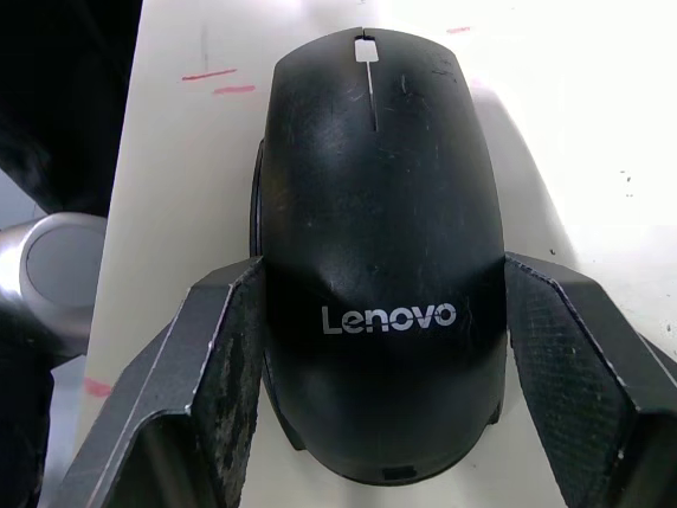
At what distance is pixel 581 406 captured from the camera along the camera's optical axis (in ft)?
0.213

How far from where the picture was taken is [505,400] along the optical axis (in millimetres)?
109

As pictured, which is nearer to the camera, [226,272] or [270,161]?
[226,272]

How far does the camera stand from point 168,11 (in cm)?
19.7

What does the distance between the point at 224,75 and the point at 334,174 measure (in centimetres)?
10.2

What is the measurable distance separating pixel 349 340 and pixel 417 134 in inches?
1.85

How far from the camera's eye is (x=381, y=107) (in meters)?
0.103

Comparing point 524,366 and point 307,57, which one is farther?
point 307,57

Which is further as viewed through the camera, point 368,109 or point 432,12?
point 432,12

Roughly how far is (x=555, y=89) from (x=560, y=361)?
0.364 feet

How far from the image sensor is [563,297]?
7.0 cm

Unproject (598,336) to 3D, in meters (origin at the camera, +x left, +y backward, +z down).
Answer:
(-0.035, -0.063, 0.011)

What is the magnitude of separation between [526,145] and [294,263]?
8.9cm

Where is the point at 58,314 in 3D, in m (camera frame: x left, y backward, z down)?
(0.168, -0.275, 0.036)

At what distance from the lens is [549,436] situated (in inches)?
2.99

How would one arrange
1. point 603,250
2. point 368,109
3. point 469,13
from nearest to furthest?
point 368,109 → point 603,250 → point 469,13

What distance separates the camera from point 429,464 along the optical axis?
9.1 centimetres

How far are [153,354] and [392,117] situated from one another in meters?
0.069

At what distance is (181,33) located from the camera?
189 mm

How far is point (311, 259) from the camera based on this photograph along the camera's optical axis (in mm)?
91

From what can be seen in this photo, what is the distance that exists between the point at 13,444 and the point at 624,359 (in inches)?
11.65

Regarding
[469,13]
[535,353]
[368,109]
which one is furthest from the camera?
[469,13]

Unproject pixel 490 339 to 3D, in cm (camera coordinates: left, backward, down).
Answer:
(-3.0, -9.2, 1.7)
